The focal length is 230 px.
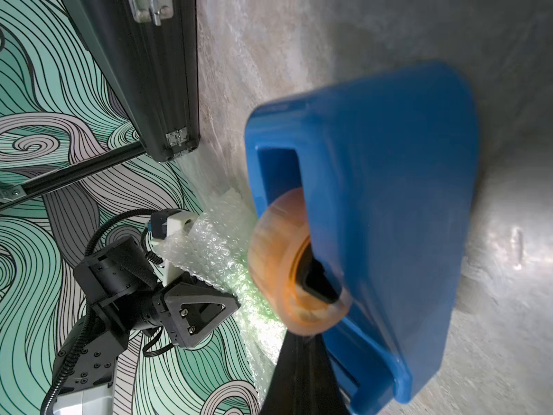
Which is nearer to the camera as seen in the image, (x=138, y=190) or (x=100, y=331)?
(x=100, y=331)

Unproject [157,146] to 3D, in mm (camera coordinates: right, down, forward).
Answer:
(-145, -70, 300)

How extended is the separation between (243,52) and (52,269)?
0.75m

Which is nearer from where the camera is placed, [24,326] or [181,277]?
[181,277]

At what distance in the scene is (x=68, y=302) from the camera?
633mm

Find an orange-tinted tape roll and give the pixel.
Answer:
(278, 259)

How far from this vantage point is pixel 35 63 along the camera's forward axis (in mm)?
397

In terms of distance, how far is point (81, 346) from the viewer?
0.30 m

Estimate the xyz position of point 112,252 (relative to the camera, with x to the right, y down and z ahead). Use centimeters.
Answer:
(-19.9, 5.2, 30.6)

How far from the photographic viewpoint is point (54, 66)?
419mm

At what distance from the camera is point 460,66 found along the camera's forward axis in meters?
0.06

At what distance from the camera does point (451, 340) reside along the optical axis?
112 millimetres

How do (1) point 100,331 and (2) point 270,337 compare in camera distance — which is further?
(1) point 100,331

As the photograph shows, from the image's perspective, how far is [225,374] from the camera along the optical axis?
0.77 meters

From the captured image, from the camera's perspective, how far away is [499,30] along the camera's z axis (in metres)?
0.05

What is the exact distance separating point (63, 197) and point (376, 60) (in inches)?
32.62

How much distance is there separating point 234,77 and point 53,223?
2.374ft
